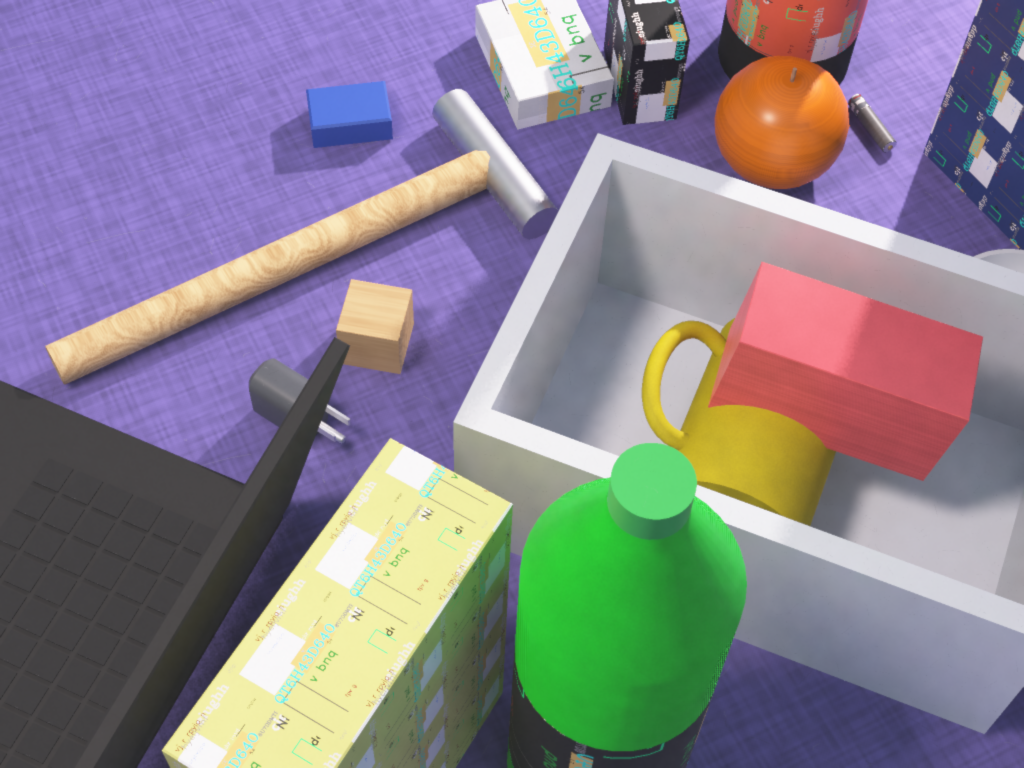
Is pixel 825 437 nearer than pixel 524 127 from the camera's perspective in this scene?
Yes

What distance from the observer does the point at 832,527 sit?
2.920ft

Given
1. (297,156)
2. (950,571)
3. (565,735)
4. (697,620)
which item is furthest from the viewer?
(297,156)

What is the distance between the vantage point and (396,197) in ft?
3.198

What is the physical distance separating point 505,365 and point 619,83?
30.7cm

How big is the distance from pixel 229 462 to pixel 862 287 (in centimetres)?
36.6

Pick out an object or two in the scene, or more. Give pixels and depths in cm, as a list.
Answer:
- cube (376,325): 91.3 cm
- bottle (623,619): 58.3 cm

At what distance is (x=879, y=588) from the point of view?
75.2 centimetres

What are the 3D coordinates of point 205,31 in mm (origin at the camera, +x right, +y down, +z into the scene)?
(-206, -237, 1076)

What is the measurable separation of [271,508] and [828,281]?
0.334 metres

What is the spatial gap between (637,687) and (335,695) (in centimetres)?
11.5

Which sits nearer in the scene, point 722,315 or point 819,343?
point 819,343

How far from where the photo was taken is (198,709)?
0.604m

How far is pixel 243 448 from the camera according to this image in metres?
0.910

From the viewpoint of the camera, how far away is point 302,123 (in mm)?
1036

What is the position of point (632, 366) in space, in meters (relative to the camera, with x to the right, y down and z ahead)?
(0.071, -0.010, 0.942)

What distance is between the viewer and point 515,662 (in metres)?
0.683

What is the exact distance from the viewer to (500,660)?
0.790m
